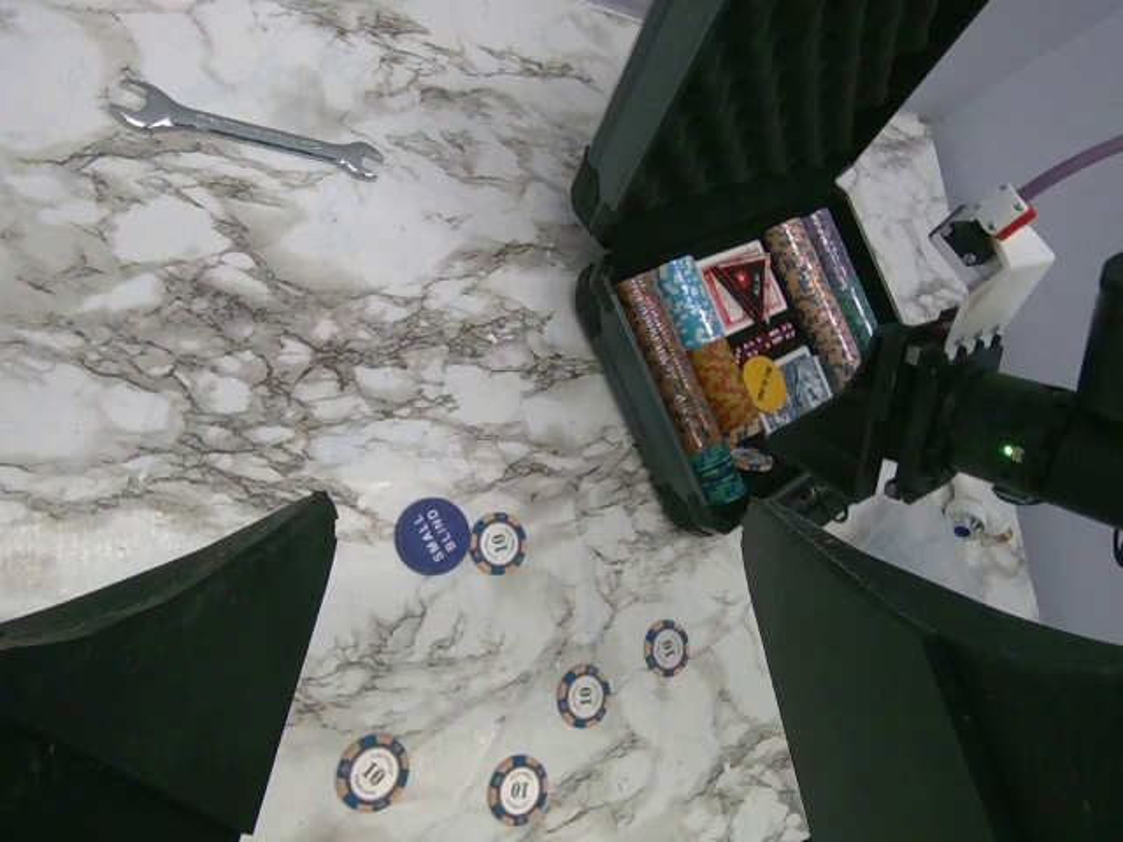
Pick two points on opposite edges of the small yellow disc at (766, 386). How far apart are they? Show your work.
True size ≈ 4.6 cm
Edges: (756, 356), (774, 409)
Size in pixels = √((774 − 756)² + (409 − 356)²) = 56 px
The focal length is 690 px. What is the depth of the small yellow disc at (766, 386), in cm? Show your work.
Depth = focal length × true size / size in pixels = 690 × 4.6 / 56 = 56.7 cm
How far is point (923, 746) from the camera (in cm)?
7.6
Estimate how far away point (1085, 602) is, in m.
0.739
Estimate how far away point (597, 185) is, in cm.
44.5
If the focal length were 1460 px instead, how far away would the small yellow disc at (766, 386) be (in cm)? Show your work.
Depth = focal length × true size / size in pixels = 1460 × 4.6 / 56 = 119.9 cm
